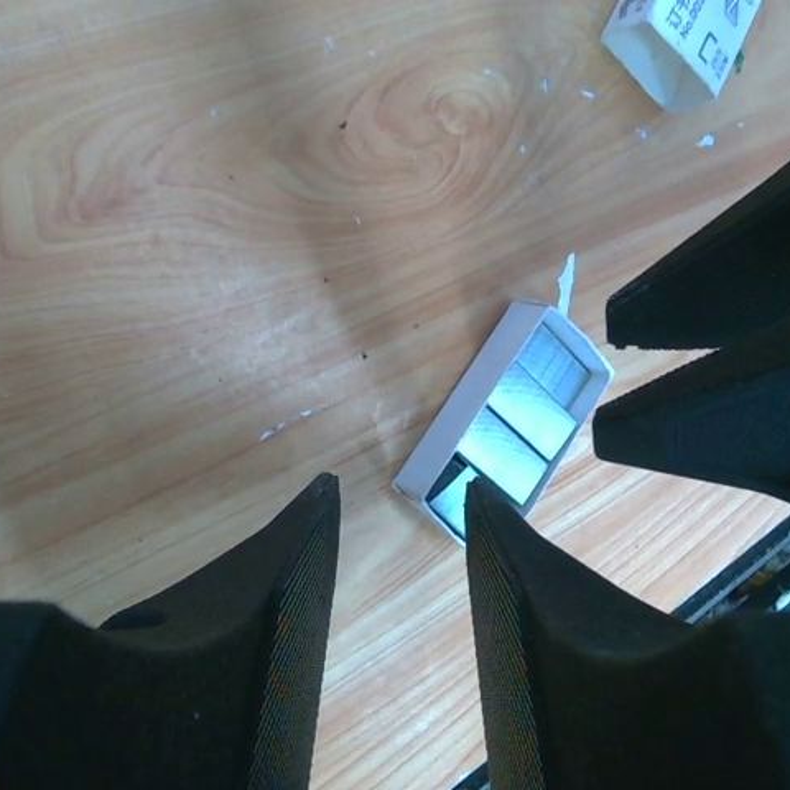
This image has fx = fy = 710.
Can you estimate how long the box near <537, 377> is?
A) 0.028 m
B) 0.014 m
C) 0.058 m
C

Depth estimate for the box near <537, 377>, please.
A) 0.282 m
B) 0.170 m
B

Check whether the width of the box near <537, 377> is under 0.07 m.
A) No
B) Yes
B

